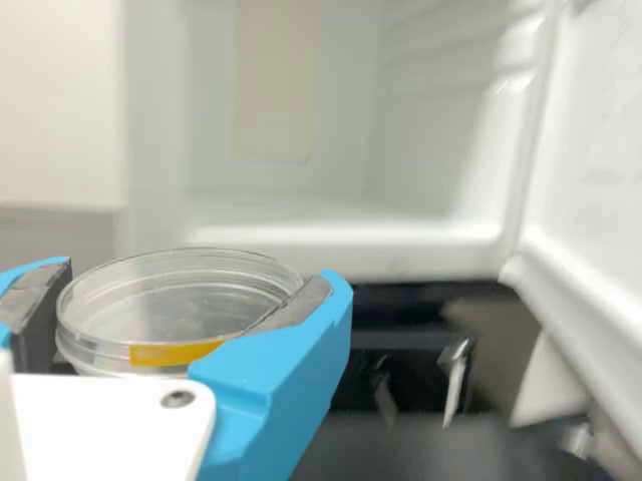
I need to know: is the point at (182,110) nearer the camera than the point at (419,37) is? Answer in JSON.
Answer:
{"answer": true}
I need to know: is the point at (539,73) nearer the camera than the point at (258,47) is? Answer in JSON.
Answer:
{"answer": true}
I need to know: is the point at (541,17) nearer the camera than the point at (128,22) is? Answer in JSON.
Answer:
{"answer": false}
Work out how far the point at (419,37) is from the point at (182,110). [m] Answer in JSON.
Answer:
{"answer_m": 0.314}
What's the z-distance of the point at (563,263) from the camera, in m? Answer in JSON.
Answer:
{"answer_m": 0.284}
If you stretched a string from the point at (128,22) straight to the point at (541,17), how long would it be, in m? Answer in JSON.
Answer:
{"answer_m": 0.297}
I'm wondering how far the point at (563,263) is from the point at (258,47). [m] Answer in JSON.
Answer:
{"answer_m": 0.398}
